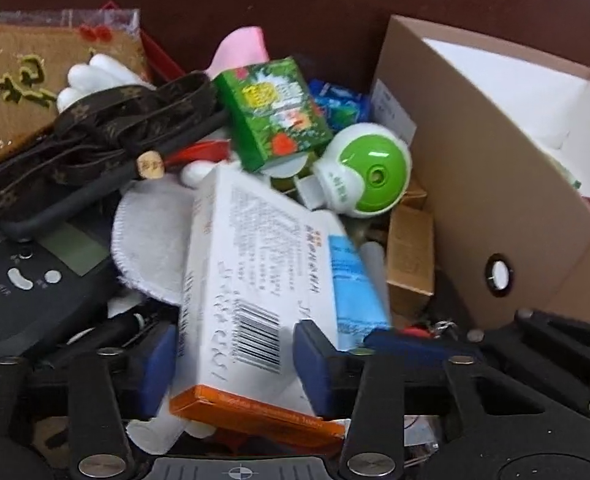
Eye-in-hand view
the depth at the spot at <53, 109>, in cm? 22.7 cm
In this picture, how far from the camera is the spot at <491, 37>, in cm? 40.2 cm
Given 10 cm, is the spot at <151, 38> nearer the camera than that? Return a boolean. False
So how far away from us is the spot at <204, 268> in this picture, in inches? 6.5 in
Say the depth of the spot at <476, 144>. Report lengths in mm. 270 mm
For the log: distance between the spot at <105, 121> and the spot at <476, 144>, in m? 0.219 m
